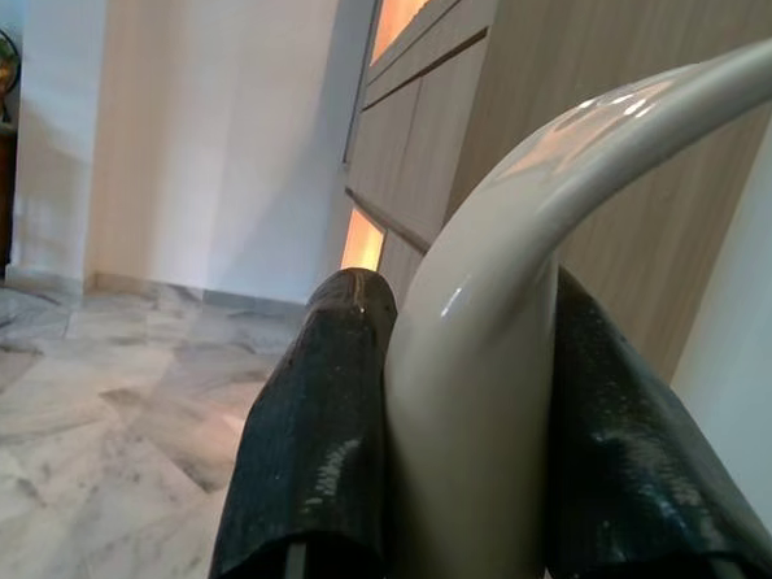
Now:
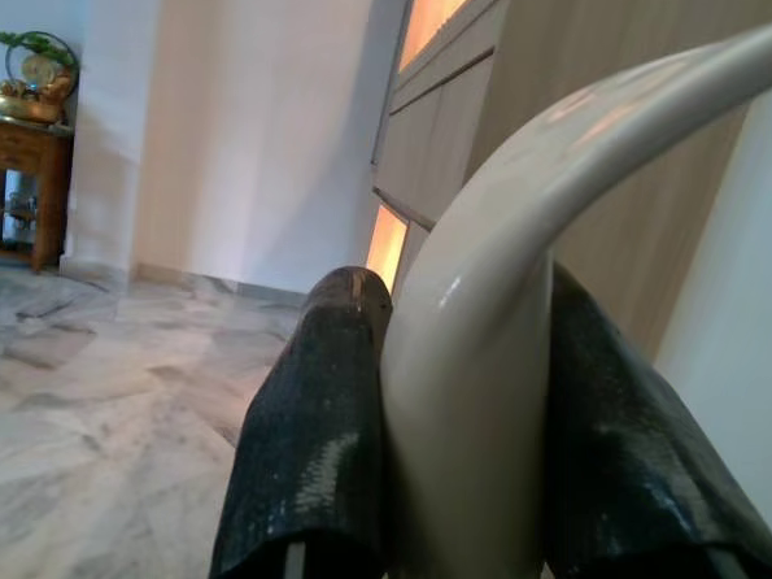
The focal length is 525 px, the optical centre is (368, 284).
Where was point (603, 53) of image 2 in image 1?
[612, 37]
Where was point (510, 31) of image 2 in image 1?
[504, 10]
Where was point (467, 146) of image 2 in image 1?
[454, 146]
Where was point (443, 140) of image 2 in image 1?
[423, 139]
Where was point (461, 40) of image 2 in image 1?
[442, 25]
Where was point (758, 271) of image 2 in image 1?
out of view
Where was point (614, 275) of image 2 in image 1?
[625, 296]
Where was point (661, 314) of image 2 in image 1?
[677, 338]
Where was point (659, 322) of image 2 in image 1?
[675, 347]
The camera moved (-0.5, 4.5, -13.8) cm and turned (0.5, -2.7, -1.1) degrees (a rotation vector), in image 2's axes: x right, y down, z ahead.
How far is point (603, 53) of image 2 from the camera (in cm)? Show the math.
Match in image 1: (612, 37)
Lens distortion: small
With the camera's turn undone = (612, 37) rotated by (-0.5, 2.7, 1.1) degrees = (647, 42)
Parallax in x = 647 - 603 = 44 px
Pixels from centre = 647 - 368 = 279 px
Depth = (focal length * move right - pixels from centre * move ahead) / parallax = (525 * (-0.5) - 279 * (-13.8)) / 44 = (-262.5 - (-3850.2)) / 44 = 3587.7 / 44 = 81.5 cm
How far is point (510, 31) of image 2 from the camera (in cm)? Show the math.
Match in image 1: (504, 10)
Lens distortion: small
With the camera's turn undone = (504, 10) rotated by (-0.5, 2.7, 1.1) degrees = (535, 15)
Parallax in x = 535 - 510 = 25 px
Pixels from centre = 535 - 368 = 167 px
Depth = (focal length * move right - pixels from centre * move ahead) / parallax = (525 * (-0.5) - 167 * (-13.8)) / 25 = (-262.5 - (-2304.6)) / 25 = 2042.1 / 25 = 81.7 cm
